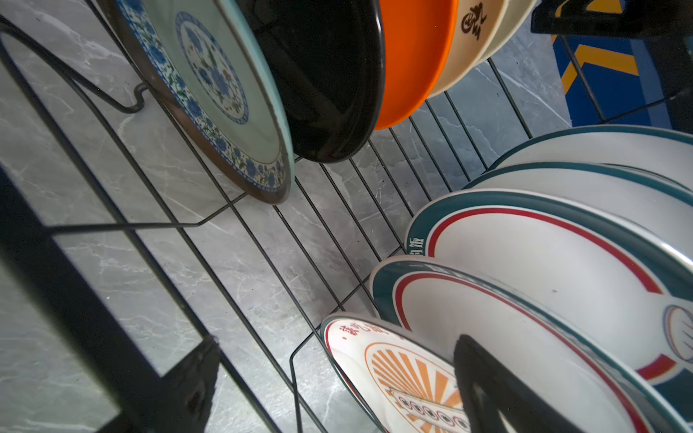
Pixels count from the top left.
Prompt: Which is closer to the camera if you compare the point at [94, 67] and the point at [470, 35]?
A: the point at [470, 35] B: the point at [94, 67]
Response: A

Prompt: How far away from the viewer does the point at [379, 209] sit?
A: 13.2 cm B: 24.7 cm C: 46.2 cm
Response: B

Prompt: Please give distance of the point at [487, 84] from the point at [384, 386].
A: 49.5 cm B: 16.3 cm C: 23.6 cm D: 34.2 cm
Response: D

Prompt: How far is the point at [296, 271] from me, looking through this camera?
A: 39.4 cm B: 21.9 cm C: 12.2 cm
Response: B

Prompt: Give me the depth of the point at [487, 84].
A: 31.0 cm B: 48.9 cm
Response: A

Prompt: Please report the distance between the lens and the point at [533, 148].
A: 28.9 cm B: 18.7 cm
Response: B

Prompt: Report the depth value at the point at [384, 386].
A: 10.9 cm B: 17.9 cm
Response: B

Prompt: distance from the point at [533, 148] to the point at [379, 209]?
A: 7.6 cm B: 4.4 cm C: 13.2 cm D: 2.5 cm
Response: C

